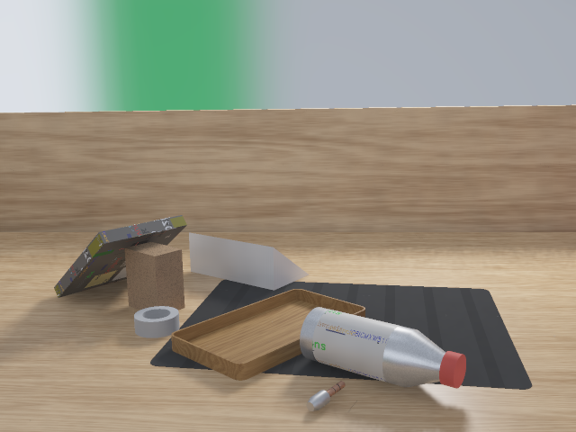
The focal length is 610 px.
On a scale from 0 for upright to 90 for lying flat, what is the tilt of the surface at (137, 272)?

roughly 0 degrees

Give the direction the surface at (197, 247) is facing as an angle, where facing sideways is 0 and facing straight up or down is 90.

roughly 0 degrees

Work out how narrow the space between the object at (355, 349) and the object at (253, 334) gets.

roughly 0.013 m

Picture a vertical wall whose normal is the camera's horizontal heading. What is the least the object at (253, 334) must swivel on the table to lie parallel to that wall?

roughly 47 degrees

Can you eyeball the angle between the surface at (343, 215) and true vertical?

roughly 0 degrees

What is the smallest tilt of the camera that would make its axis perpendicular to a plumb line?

roughly 12 degrees

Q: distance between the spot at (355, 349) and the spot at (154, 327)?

roughly 0.242 m

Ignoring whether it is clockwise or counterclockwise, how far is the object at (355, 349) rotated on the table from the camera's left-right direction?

roughly 36 degrees

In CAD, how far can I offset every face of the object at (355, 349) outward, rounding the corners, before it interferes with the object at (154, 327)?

roughly 0.168 m

